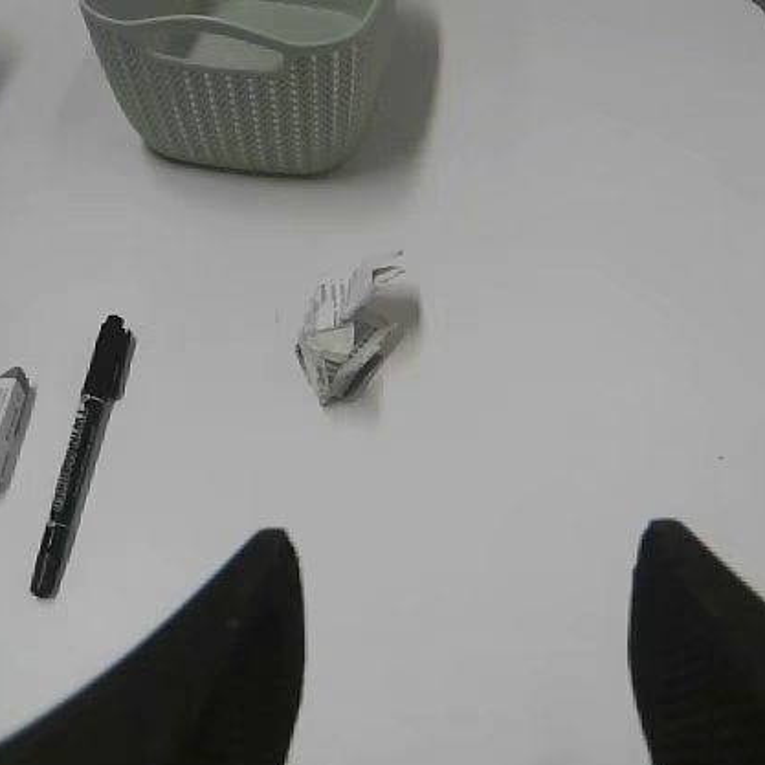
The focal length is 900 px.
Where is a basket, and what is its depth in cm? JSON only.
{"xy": [228, 83], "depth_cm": 44.5}
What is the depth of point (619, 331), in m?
0.46
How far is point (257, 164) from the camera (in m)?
0.49
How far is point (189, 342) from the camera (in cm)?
42.8
